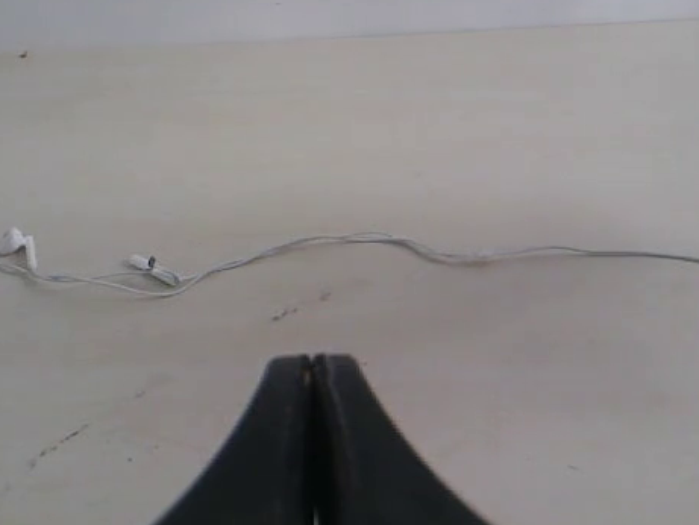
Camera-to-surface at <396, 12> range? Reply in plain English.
The camera is 659 mm from the surface at <396, 12>.
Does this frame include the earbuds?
yep
